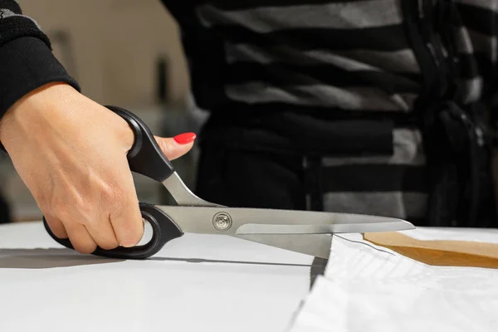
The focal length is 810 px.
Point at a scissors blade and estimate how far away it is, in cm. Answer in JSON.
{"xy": [280, 226], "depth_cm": 52.5}
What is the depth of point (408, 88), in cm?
67.0
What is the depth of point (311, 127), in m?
0.68
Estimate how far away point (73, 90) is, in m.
0.51
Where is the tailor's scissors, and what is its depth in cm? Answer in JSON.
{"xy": [222, 216], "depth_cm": 53.4}
